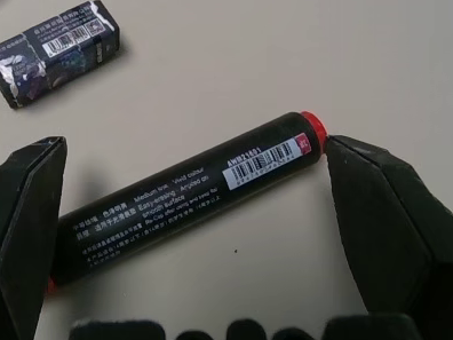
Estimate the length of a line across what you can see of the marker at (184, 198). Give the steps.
Real size ≈ 1.8 cm
Edges: (170, 167), (196, 222)
Apparent size = √((196 - 170)² + (222 - 167)²) = 61 px
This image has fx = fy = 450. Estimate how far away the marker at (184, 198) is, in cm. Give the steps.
Distance = focal length × real size / apparent size = 450 × 1.8 / 61 = 13.3 cm
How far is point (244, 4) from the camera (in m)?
0.164
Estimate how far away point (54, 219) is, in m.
0.111
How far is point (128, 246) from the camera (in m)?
0.126
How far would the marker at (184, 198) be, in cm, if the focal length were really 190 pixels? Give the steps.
Distance = focal length × real size / apparent size = 190 × 1.8 / 61 = 5.6 cm
